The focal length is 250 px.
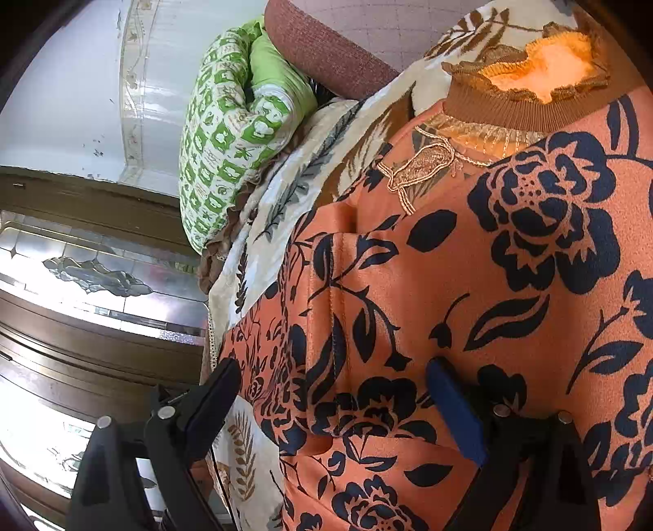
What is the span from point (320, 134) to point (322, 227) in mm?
191

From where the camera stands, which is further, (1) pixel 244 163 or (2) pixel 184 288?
(2) pixel 184 288

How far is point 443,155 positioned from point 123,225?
1127mm

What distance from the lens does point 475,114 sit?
3.81 inches

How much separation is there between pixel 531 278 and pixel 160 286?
1.08 m

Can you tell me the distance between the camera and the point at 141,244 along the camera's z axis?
2.616ft

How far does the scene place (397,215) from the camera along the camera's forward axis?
14.6 centimetres

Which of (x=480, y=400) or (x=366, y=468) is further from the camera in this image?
(x=366, y=468)

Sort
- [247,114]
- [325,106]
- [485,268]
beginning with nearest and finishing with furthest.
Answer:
[485,268] → [247,114] → [325,106]

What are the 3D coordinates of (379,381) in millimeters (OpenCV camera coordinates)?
(22, 43, 107)

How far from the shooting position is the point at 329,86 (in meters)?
0.26

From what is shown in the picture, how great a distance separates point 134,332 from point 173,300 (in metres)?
0.21

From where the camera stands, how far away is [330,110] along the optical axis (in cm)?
27.4

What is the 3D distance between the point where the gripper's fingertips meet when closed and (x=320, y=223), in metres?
0.09

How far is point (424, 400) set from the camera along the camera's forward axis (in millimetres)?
93

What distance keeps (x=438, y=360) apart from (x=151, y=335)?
102.8 centimetres

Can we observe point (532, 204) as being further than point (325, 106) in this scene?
No

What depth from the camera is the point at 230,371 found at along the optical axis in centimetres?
9.6

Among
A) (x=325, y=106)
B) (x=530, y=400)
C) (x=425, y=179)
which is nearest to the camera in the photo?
(x=530, y=400)

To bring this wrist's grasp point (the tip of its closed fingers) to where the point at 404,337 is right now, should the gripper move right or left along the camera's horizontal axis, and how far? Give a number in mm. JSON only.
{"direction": "right", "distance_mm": 31}

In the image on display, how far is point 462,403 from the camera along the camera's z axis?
70 millimetres

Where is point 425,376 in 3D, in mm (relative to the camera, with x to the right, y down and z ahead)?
(40, 38, 97)

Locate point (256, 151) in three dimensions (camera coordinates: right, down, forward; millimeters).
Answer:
(-95, -174, 278)

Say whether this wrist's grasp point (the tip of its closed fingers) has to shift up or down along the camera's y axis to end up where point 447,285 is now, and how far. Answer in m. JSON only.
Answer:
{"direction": "up", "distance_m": 0.037}

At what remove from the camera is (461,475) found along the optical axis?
7.3cm

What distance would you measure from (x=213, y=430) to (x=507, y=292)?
0.12 metres

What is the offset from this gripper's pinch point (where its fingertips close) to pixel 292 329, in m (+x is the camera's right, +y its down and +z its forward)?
(-0.023, -0.012, 0.011)
